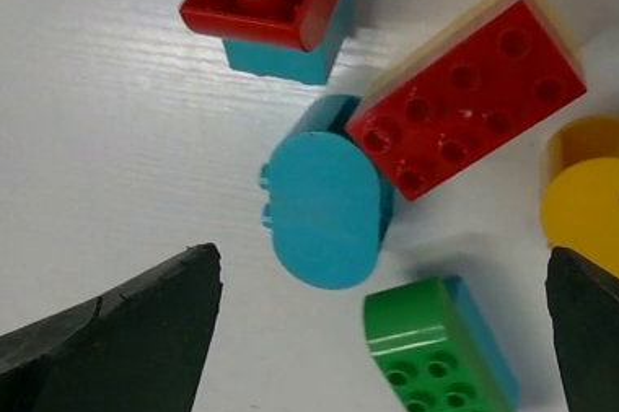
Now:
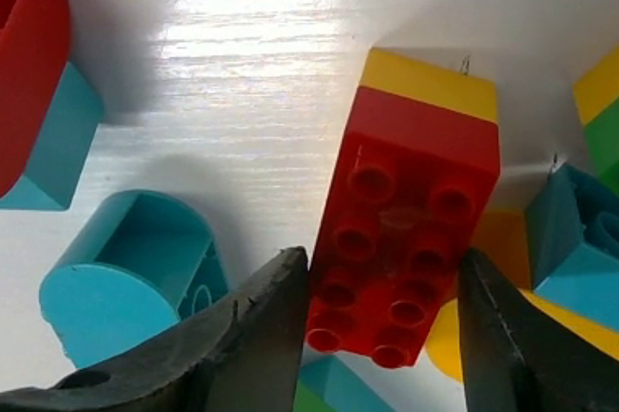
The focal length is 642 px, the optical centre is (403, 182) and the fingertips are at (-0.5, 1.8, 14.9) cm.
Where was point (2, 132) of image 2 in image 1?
[324, 4]
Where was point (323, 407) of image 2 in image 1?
[454, 308]
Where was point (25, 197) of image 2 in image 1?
[313, 63]
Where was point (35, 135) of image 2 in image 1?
[328, 19]
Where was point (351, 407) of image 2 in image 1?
[468, 316]
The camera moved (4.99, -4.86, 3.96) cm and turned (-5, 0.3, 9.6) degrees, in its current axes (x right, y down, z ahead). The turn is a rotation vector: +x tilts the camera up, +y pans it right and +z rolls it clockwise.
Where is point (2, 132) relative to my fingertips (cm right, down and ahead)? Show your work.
Match in image 1: (324, 4)
Lens distortion: small
Without the rotation = (324, 4) rotated by (5, -0.3, -9.6) degrees = (284, -41)
Disparity in x = 284 - 2 = 282 px
Pixels from centre = 284 - 403 = -119 px
Depth = (focal length × move right - pixels from centre × move ahead) / disparity = (642 × 4.99 - (-119) × 3.96) / 282 = (3203.58 - (-471.24)) / 282 = 3674.82 / 282 = 13.0 cm
Right of the camera = (x - centre x) × depth / focal length = (2 - 403) × 13.0 / 642 = -8.1 cm
Down from the camera = (y - centre y) × depth / focal length = (132 - 182) × 13.0 / 642 = -1.0 cm
From the fingertips = (right, down, depth) - fingertips = (-8.1, -1.0, 13.0) - (-0.5, 1.8, 14.9) = (-7.6, -2.8, -1.9) cm
Between the fingers? no
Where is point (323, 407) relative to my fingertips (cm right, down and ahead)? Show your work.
Match in image 1: (454, 308)
Lens distortion: small
Without the rotation = (454, 308) rotated by (5, -0.3, -9.6) degrees = (465, 241)
Disparity in y = 241 - 407 = -166 px
Pixels from centre = 241 - 182 = 59 px
Depth = (focal length × move down - pixels from centre × move ahead) / disparity = (642 × (-4.86) - 59 × 3.96) / (-166) = (-3120.12 - 233.64) / (-166) = -3353.76 / (-166) = 20.2 cm
Right of the camera = (x - centre x) × depth / focal length = (323 - 403) × 20.2 / 642 = -2.5 cm
Down from the camera = (y - centre y) × depth / focal length = (407 - 182) × 20.2 / 642 = 7.1 cm
From the fingertips = (right, down, depth) - fingertips = (-2.5, 7.1, 20.2) - (-0.5, 1.8, 14.9) = (-2.0, 5.3, 5.3) cm
Between the fingers? no
